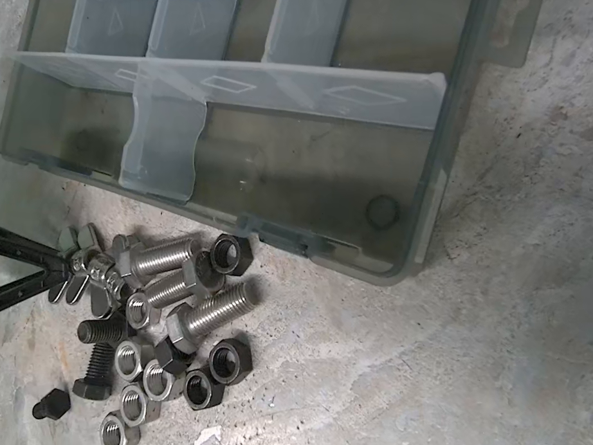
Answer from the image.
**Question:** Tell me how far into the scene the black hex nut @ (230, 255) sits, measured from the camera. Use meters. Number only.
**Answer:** 0.248

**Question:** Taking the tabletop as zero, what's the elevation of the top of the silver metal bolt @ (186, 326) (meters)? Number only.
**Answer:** 0.024

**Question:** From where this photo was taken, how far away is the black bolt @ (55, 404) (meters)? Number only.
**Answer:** 0.309

